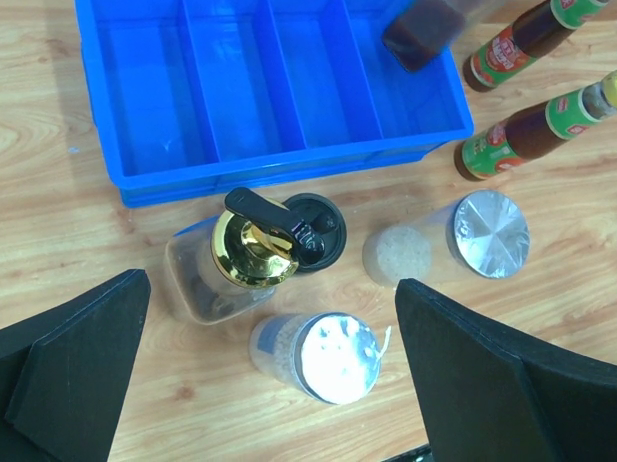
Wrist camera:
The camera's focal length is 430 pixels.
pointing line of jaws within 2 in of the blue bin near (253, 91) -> no
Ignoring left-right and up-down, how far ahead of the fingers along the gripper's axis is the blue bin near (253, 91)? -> Approximately 0.324 m.
